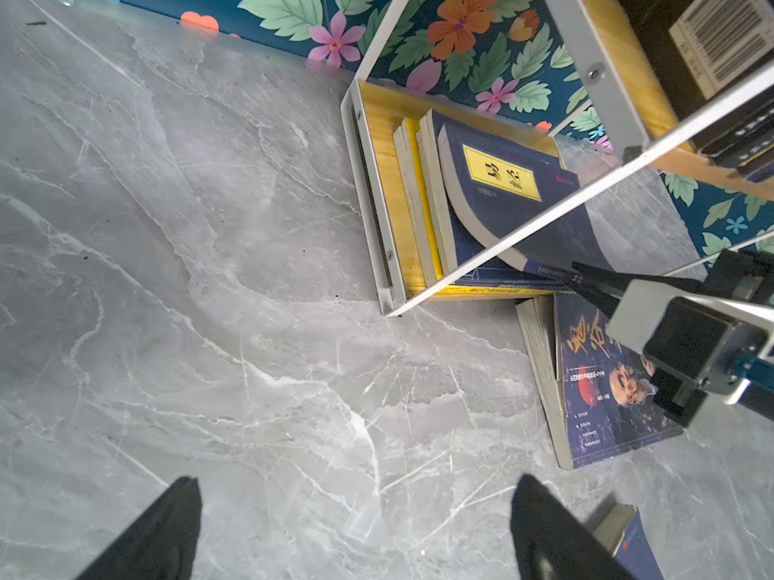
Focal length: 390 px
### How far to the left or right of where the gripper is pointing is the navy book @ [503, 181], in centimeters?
right: 11.8

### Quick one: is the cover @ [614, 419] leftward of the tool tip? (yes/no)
No

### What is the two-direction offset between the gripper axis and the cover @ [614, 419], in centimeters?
right: 26.0, then down: 20.4

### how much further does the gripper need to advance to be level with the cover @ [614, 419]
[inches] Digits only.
8.8

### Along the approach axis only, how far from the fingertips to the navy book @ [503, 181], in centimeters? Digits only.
24.5

